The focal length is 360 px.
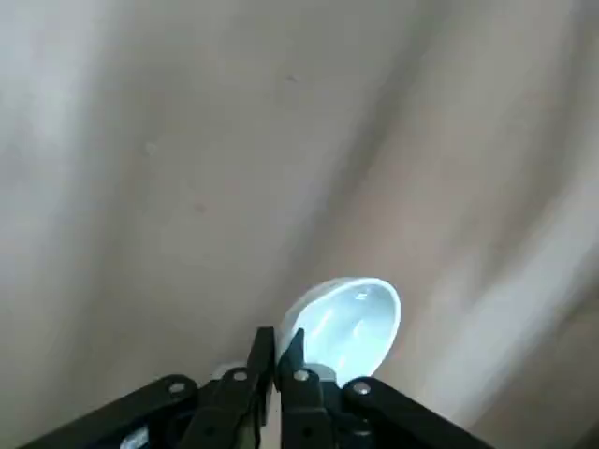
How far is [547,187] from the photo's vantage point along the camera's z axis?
19.48 inches

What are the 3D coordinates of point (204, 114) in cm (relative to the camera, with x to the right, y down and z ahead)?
(-8.3, -10.0, 31.3)

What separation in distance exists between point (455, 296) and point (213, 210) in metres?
0.378

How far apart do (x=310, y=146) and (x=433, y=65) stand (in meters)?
0.149

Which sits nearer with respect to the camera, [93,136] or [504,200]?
[93,136]

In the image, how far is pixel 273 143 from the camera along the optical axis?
1.128 feet

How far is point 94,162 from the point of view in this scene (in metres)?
0.301

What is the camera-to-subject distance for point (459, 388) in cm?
65.7

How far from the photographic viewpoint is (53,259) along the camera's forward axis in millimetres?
325

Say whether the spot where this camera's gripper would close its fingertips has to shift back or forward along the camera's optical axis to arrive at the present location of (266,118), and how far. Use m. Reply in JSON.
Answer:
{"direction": "forward", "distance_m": 0.175}

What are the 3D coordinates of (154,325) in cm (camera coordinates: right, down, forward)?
(-15.7, 10.3, 38.9)

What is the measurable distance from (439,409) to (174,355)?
1.672ft

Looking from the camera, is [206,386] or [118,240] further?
[118,240]

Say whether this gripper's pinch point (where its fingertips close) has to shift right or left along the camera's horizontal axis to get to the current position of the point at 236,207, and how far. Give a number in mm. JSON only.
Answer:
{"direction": "left", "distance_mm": 56}

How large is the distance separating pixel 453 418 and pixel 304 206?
0.584m

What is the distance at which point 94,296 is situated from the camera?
0.353 meters

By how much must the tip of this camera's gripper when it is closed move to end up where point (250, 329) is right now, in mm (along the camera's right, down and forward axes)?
(-53, 69, 279)

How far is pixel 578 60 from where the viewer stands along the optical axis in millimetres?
417

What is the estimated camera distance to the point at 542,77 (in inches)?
16.16

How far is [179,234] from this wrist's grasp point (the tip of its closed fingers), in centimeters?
23.1

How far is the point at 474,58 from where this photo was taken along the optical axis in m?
0.373

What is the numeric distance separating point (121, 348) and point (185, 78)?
0.940ft

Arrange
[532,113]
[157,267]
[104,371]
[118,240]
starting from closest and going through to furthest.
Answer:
[118,240]
[157,267]
[104,371]
[532,113]

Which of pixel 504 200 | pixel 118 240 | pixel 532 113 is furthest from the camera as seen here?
pixel 504 200

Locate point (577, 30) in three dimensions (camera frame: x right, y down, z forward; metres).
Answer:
(0.305, -0.220, 0.399)

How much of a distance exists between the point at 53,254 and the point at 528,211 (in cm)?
57.1

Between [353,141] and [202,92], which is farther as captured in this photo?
[353,141]
